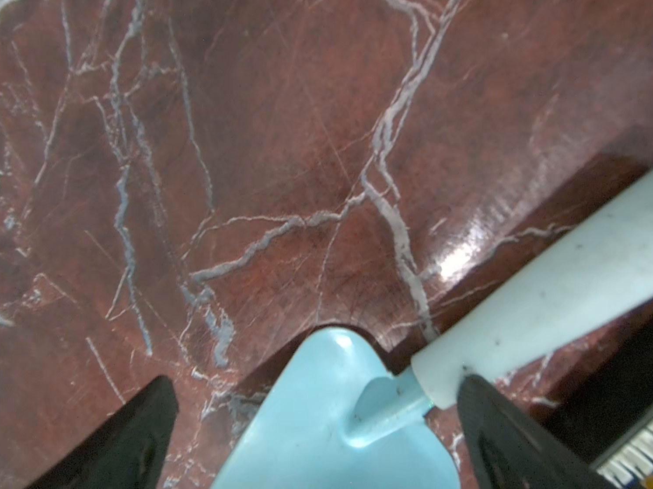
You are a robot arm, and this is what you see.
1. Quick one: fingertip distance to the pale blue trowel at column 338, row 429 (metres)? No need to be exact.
0.04
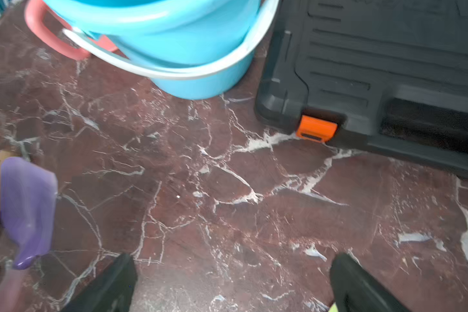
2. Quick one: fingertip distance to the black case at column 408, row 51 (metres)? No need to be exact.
0.22
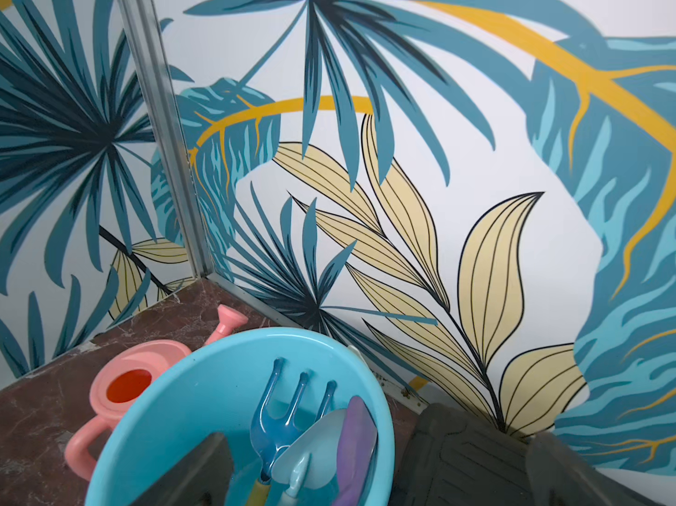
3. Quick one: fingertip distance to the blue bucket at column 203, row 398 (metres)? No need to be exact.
0.23
